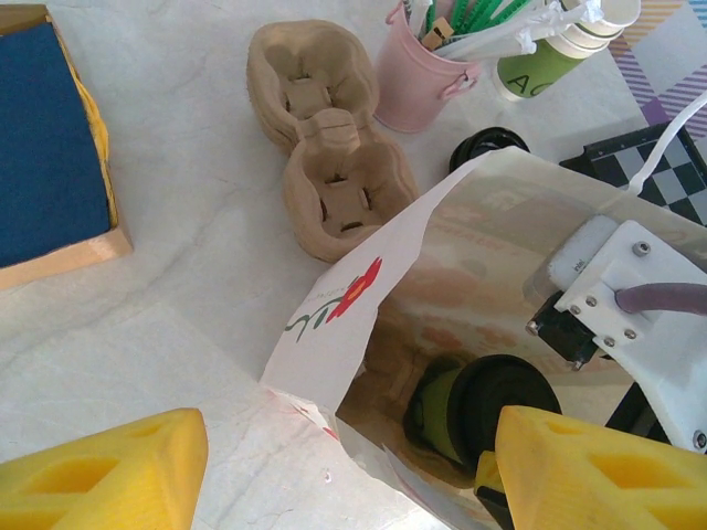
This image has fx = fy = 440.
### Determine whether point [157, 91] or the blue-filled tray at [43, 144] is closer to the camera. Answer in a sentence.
It's the blue-filled tray at [43, 144].

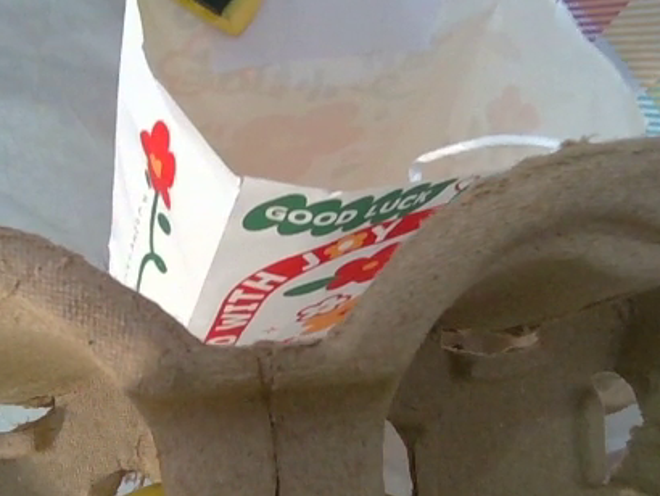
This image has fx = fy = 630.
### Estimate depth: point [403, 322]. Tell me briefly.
Roughly 3 inches.

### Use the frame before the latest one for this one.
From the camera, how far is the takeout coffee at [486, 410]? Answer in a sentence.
The camera is 11 inches from the takeout coffee at [486, 410].

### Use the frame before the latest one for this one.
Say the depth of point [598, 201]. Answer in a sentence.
The camera is 7 inches from point [598, 201].

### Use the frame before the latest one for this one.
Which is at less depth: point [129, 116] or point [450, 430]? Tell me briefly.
Point [450, 430].

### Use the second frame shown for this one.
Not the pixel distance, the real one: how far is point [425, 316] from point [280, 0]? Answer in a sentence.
They're about 11 inches apart.

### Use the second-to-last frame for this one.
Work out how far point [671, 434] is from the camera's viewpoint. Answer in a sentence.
I'd say 6 inches.

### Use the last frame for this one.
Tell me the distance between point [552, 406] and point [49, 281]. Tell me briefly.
Best guess: 4 inches.

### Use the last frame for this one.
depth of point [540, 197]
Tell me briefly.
Around 3 inches.

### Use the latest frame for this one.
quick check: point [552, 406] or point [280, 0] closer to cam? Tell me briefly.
Should be point [552, 406].

